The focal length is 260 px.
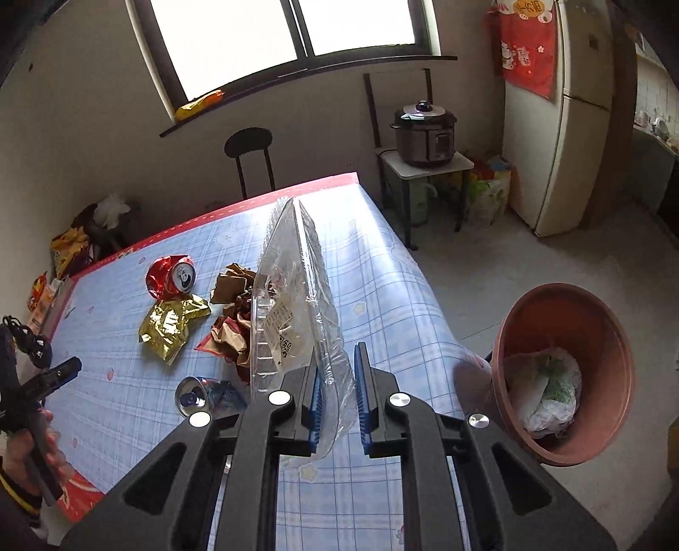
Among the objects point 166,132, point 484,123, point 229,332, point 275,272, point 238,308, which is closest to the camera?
point 275,272

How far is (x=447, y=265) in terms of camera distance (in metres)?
1.219

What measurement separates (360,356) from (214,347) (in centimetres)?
20.9

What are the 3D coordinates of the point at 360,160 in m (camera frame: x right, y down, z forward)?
(0.124, -0.674, 1.342)

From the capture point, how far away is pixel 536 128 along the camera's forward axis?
84.7cm

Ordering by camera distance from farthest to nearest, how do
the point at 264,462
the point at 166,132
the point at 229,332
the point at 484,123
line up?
1. the point at 484,123
2. the point at 166,132
3. the point at 229,332
4. the point at 264,462

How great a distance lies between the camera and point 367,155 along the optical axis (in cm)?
132.6

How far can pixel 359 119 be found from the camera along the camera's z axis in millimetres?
1158

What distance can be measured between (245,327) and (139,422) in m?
0.251

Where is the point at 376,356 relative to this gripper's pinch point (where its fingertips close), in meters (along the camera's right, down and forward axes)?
(0.037, 0.038, 0.125)

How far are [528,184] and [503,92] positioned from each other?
0.613 m

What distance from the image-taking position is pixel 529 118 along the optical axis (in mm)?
855

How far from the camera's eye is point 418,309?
10.08 inches

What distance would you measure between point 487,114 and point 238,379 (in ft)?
5.780

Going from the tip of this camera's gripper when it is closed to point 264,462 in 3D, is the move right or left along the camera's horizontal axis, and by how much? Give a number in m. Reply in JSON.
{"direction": "left", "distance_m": 0.019}

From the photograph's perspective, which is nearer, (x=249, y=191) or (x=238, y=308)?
(x=238, y=308)

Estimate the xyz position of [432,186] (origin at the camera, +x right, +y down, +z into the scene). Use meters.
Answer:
(0.497, -0.505, 1.257)

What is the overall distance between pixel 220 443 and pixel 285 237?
121 mm

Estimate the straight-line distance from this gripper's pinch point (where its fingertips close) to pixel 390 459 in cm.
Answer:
13.7

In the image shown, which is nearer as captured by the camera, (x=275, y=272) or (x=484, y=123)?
(x=275, y=272)

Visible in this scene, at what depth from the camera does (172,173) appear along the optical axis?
1113 mm

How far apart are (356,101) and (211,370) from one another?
1305mm

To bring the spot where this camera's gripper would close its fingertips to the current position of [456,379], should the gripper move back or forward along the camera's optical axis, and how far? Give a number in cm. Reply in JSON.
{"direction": "forward", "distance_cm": 7.1}

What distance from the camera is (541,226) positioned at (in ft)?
3.649

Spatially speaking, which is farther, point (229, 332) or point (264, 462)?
point (229, 332)

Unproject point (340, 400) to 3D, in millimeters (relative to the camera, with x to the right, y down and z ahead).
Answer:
(1, 50, 102)

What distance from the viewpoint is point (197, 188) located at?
122.9cm
